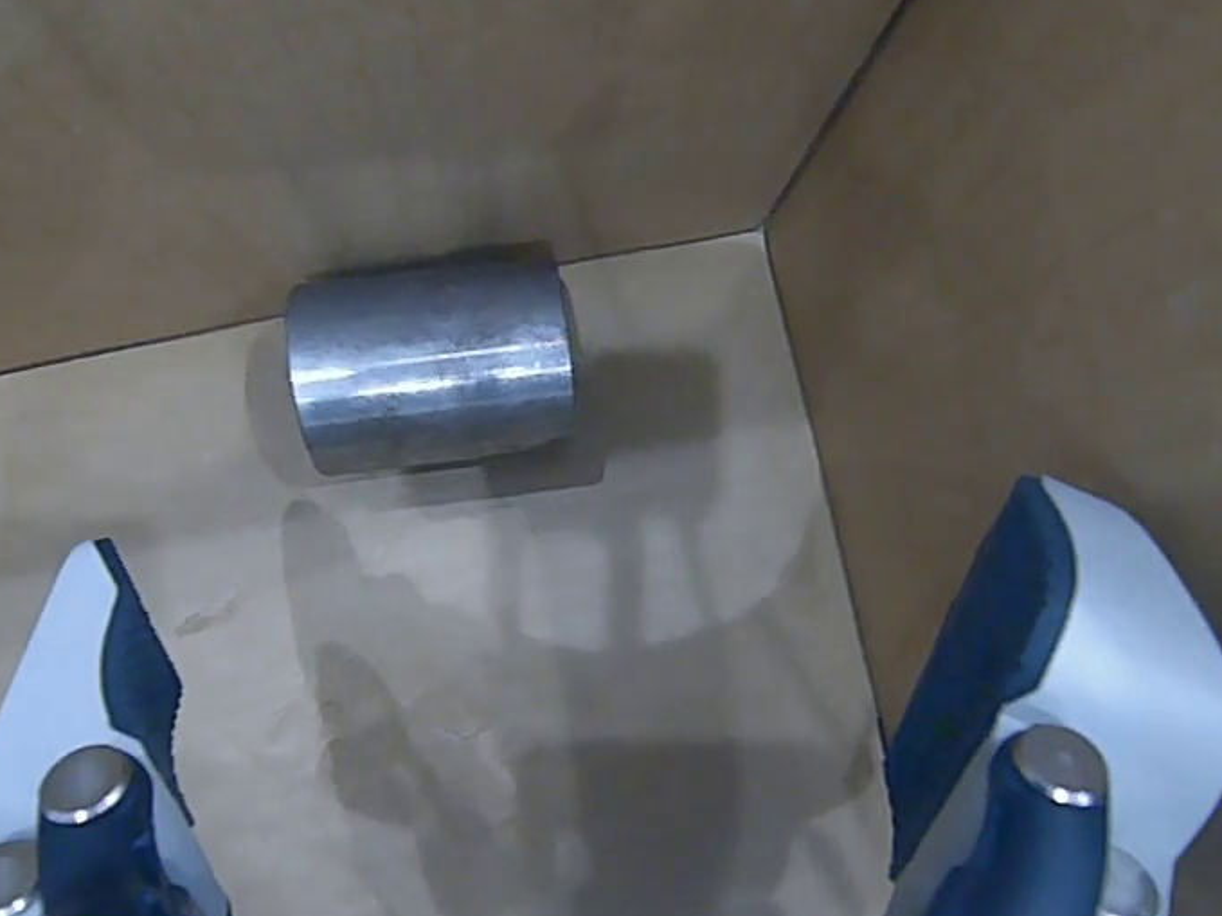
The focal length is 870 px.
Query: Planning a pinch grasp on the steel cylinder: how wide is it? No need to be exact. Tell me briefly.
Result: About 52 millimetres across.
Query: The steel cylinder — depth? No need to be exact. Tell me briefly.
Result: The camera is 157 millimetres from the steel cylinder.
